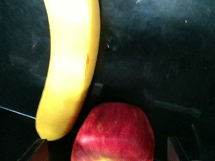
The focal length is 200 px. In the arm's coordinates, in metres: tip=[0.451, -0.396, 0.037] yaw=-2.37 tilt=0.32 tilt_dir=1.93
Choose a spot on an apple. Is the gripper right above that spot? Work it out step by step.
Apple: at (112, 144)
Going straight down, the gripper lands at: (109, 142)
Error right in the picture ≈ 0.006 m
Error up in the picture ≈ 0.015 m
Picture right, in the arm's axes = (cos(yaw), sin(yaw)) = (cos(-2.37), sin(-2.37)) = (-0.717, -0.697)
Picture up, in the arm's axes = (-sin(yaw), cos(yaw)) = (0.697, -0.717)
Move = error right × picture right + error up × picture up = 0.006 × (-0.717, -0.697) + 0.015 × (0.697, -0.717) = (0.006, -0.015) m
New position = tip + move = (0.451, -0.396) + (0.006, -0.015) = (0.457, -0.411) m
Length of the move = √(0.006² + (-0.015)²) = 0.016 m
Lined up (within 0.02 m)? 0.016 < 0.02, so yes
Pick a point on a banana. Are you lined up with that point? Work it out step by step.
Banana: at (71, 43)
Going straight down, the gripper lands at: (109, 142)
Error right in the picture ≈ -0.025 m
Error up in the picture ≈ 0.082 m
Picture right, in the arm's axes = (cos(yaw), sin(yaw)) = (cos(-2.37), sin(-2.37)) = (-0.717, -0.697)
Picture up, in the arm's axes = (-sin(yaw), cos(yaw)) = (0.697, -0.717)
Move = error right × picture right + error up × picture up = -0.025 × (-0.717, -0.697) + 0.082 × (0.697, -0.717) = (0.075, -0.041) m
New position = tip + move = (0.451, -0.396) + (0.075, -0.041) = (0.526, -0.437) m
Length of the move = √(0.075² + (-0.041)²) = 0.085 m
Lined up (within 0.02 m)? 0.085 ≥ 0.02, so no
